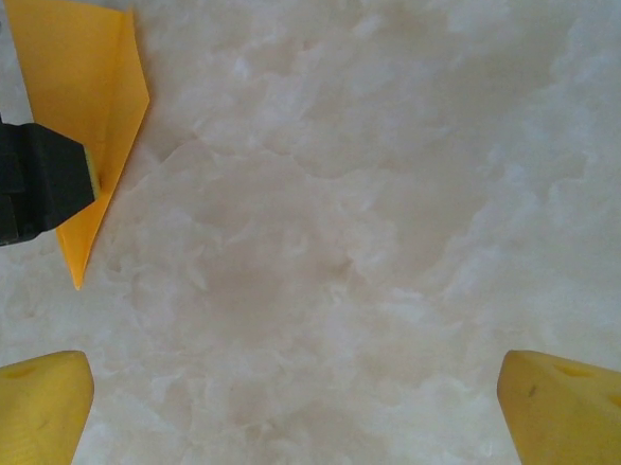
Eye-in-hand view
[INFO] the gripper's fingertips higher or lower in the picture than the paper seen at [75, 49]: lower
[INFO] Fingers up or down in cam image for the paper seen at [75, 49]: up
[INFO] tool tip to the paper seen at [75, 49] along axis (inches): 9
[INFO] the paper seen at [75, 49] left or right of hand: left
